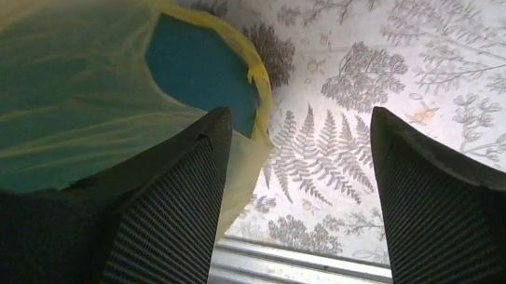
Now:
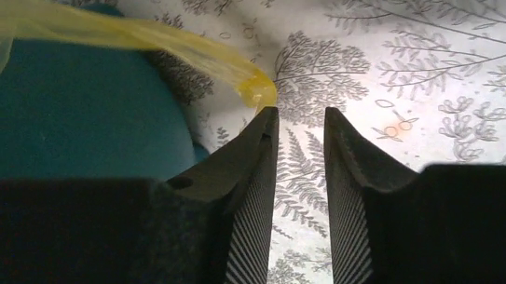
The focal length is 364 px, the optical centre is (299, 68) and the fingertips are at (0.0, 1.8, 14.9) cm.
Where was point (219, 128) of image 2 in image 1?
[288, 110]
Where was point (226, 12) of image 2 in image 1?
[309, 25]
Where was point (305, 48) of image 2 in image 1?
[363, 54]
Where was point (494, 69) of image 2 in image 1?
[492, 75]
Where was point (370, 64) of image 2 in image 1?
[408, 67]
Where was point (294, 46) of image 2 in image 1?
[355, 51]
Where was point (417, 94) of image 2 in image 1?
[439, 90]
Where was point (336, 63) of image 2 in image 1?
[385, 65]
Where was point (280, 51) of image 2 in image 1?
[344, 55]
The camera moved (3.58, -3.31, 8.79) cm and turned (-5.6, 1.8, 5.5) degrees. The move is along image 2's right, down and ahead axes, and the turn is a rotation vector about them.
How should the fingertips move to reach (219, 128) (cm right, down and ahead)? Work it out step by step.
Same point in image 1: (288, 110)
Lens distortion: small
Corrected for the turn = (288, 110) rotated by (5.6, -1.8, -5.5) degrees = (279, 76)
Disparity in x = 279 − 219 = 60 px
Pixels from centre = 279 − 299 = -20 px
Depth = (focal length × move right − pixels from centre × move ahead) / disparity = (364 × 3.58 − (-20) × 8.79) / 60 = (1303.12 − (-175.8)) / 60 = 1478.92 / 60 = 24.6 cm
Right of the camera = (x − centre x) × depth / focal length = (219 − 299) × 24.6 / 364 = -5.4 cm
Down from the camera = (y − centre y) × depth / focal length = (128 − 68) × 24.6 / 364 = 4.1 cm
From the fingertips = (right, down, depth) − fingertips = (-5.4, 4.1, 24.6) − (0.0, 1.8, 14.9) = (-5.4, 2.3, 9.7) cm
Would closing now pinch that exact spot? no
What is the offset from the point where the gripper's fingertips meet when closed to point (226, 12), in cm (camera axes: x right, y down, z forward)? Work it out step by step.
Same point in image 1: (309, 25)
Lens distortion: small
Corrected for the turn = (309, 25) rotated by (5.6, -1.8, -5.5) degrees = (292, -12)
Disparity in x = 292 − 226 = 66 px
Pixels from centre = 292 − 299 = -7 px
Depth = (focal length × move right − pixels from centre × move ahead) / disparity = (364 × 3.58 − (-7) × 8.79) / 66 = (1303.12 − (-61.53)) / 66 = 1364.65 / 66 = 20.7 cm
Right of the camera = (x − centre x) × depth / focal length = (226 − 299) × 20.7 / 364 = -4.2 cm
Down from the camera = (y − centre y) × depth / focal length = (12 − 68) × 20.7 / 364 = -3.2 cm
From the fingertips = (right, down, depth) − fingertips = (-4.2, -3.2, 20.7) − (0.0, 1.8, 14.9) = (-4.2, -5.0, 5.8) cm
Would closing now pinch that exact spot? no
